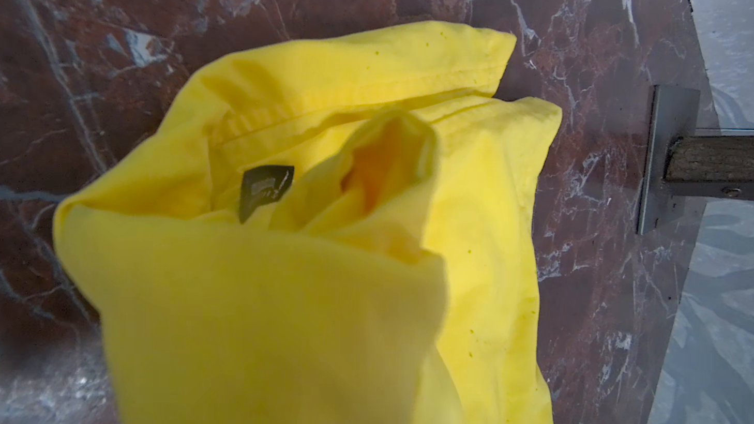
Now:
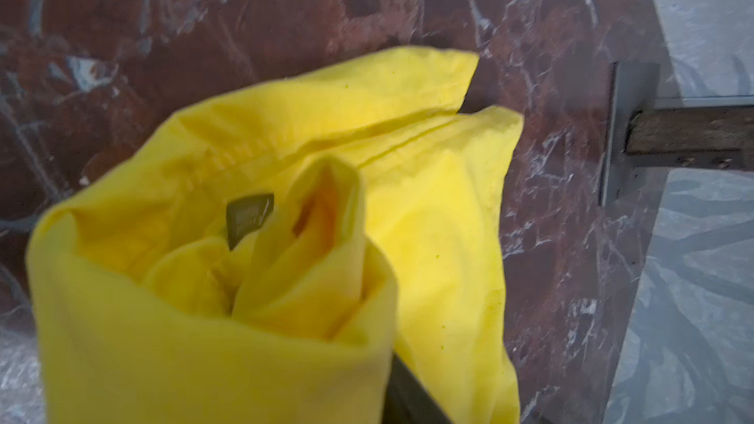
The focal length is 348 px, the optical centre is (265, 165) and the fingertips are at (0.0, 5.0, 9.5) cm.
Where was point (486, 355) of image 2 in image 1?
[519, 369]
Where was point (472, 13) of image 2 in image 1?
[519, 22]
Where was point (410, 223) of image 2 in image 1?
[442, 211]
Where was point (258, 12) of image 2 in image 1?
[312, 0]
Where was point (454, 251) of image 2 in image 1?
[487, 248]
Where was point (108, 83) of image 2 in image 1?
[163, 60]
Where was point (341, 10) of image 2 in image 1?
[392, 6]
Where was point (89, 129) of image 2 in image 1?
[141, 105]
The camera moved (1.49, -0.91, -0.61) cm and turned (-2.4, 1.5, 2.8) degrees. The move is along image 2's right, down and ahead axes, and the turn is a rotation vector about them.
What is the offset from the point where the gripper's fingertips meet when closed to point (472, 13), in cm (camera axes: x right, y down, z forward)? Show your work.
Match in image 1: (519, 22)
Lens distortion: small
Corrected for the turn = (519, 22) rotated by (2.4, -1.5, -2.8) degrees = (502, -5)
Shift in x = 502 - 472 = 30 px
Pixels from centre = 502 - 265 = 237 px
Depth = (focal length × move right - pixels from centre × move ahead) / shift = (348 × 1.49 - 237 × (-0.61)) / 30 = (518.52 - (-144.57)) / 30 = 663.09 / 30 = 22.1 cm
Right of the camera ≈ 13.2 cm
Down from the camera ≈ -9.1 cm
Offset = (right, down, depth) - fingertips = (13.2, -9.1, 22.1) - (0.0, 5.0, 9.5) = (13.2, -14.1, 12.6) cm
Between the fingers? no
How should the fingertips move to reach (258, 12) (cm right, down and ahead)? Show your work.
Match in image 1: (312, 0)
Lens distortion: small
Corrected for the turn = (312, 0) rotated by (2.4, -1.5, -2.8) degrees = (295, -20)
Shift in x = 295 - 258 = 37 px
Pixels from centre = 295 - 265 = 30 px
Depth = (focal length × move right - pixels from centre × move ahead) / shift = (348 × 1.49 - 30 × (-0.61)) / 37 = (518.52 - (-18.3)) / 37 = 536.82 / 37 = 14.5 cm
Right of the camera ≈ -0.3 cm
Down from the camera ≈ -6.0 cm
Offset = (right, down, depth) - fingertips = (-0.3, -6.0, 14.5) - (0.0, 5.0, 9.5) = (-0.3, -11.0, 5.0) cm
Between the fingers? no
